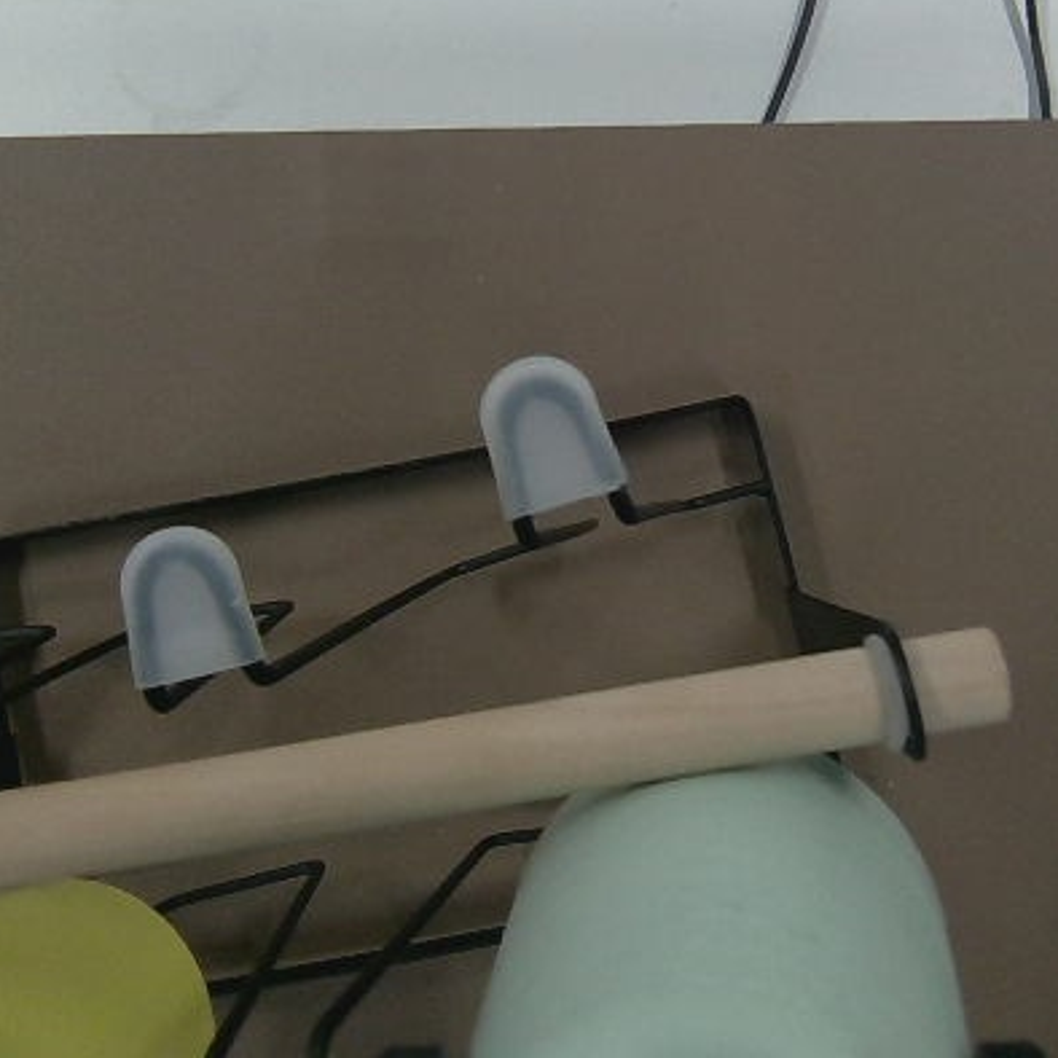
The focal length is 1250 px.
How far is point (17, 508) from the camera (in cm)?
37.0
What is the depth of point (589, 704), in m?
0.189
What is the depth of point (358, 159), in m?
0.376
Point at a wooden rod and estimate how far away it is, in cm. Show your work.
Location: (814, 702)
Opposite edges: (318, 738), (334, 834)
Apparent size = sqrt((334 - 318)**2 + (834 - 738)**2) = 97 px
Real size ~ 1.4 cm
Depth = focal length * real size / apparent size = 1250 * 1.4 / 97 = 18.0 cm
